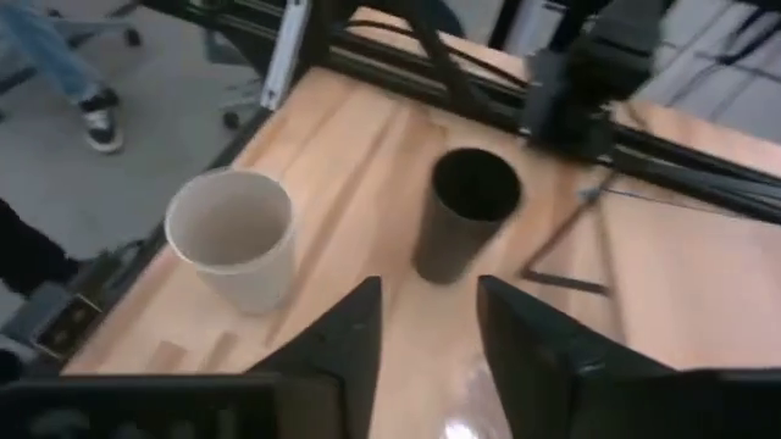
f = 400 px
<question>Does nudging the white mug on its left side, as the camera sees it, move it farther or closer, relative to the black cup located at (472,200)?
1. farther
2. closer</question>
<answer>2.</answer>
<question>Sweeping across the picture rightward, which of the black cup or the white mug gets touched last?
1. the black cup
2. the white mug</question>
<answer>1.</answer>
